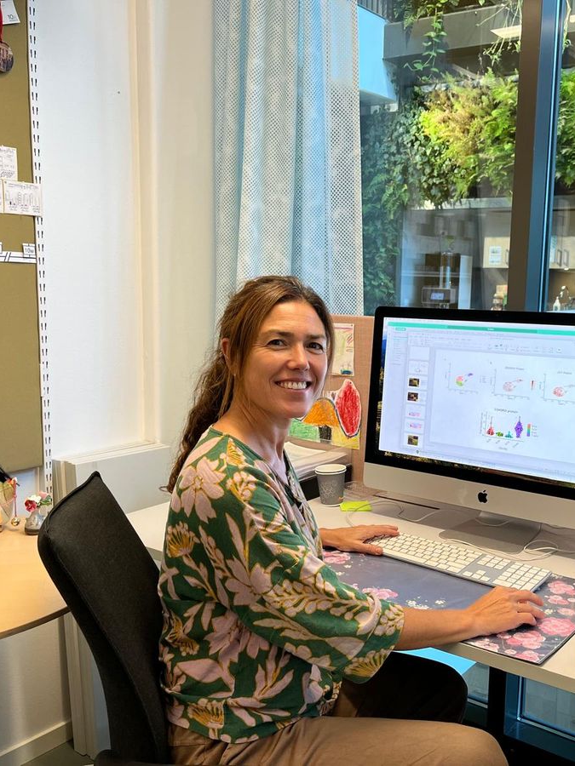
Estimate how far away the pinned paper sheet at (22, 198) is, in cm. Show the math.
Endpoints: (4, 198), (41, 198)
Physical span ≈ 9.4 cm
Span in pixels = 41 − 4 = 37 px
Focal length ≈ 750 px
Distance from the camera = focal length × physical span ÷ span in pixels = 750 × 9.4 ÷ 37 = 190.5 cm
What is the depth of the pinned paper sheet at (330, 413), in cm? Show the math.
Endpoints: (289, 432), (360, 432)
Physical span ≈ 18.4 cm
Span in pixels = 360 − 289 = 71 px
Distance from the camera = focal length × physical span ÷ span in pixels = 750 × 18.4 ÷ 71 = 194.4 cm
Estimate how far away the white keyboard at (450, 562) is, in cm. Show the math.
Endpoints: (378, 538), (542, 585)
Physical span ≈ 31.4 cm
Span in pixels = √((542 − 378)² + (585 − 538)²) = 171 px
Distance from the camera = focal length × physical span ÷ span in pixels = 750 × 31.4 ÷ 171 = 137.7 cm
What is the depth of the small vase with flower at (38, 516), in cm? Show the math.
Endpoints: (38, 493), (37, 534)
Physical span ≈ 9.2 cm
Span in pixels = √((38 − 37)² + (534 − 493)²) = 41 px
Distance from the camera = focal length × physical span ÷ span in pixels = 750 × 9.2 ÷ 41 = 168.3 cm
